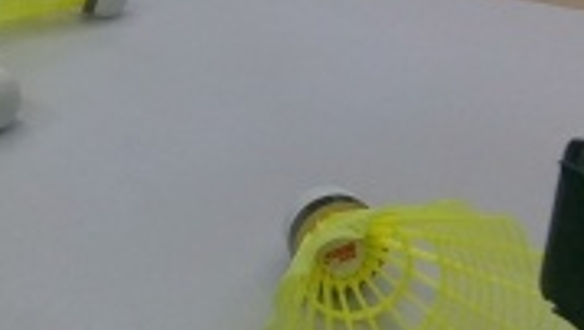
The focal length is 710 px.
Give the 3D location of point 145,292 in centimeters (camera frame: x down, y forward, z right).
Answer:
(3.6, 20.1, -4.2)

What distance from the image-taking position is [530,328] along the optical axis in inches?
6.74

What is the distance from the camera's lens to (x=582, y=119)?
0.31 metres

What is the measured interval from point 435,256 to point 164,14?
0.24m

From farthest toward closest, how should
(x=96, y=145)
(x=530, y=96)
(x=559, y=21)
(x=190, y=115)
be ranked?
(x=559, y=21) > (x=530, y=96) > (x=190, y=115) > (x=96, y=145)

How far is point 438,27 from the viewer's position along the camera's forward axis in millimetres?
385

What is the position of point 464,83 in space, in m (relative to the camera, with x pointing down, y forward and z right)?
(-0.037, 0.332, 0.074)

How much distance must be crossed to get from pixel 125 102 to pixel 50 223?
86 millimetres

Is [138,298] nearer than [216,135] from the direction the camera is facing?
Yes

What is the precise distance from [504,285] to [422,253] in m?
0.02

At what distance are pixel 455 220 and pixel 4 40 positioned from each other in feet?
0.88

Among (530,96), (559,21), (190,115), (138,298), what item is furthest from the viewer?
(559,21)

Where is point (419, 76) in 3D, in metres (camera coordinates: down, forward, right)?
(-0.040, 0.336, 0.056)

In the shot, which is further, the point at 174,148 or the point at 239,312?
the point at 174,148

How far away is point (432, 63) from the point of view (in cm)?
34.8

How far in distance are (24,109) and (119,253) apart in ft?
0.34

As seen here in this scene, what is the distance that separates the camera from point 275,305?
0.15 meters

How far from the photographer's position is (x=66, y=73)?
0.32 m

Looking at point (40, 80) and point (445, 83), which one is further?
point (445, 83)

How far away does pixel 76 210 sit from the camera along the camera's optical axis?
9.05 inches

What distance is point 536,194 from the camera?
0.857 ft

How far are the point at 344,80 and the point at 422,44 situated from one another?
62mm

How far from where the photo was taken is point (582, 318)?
8.8 cm
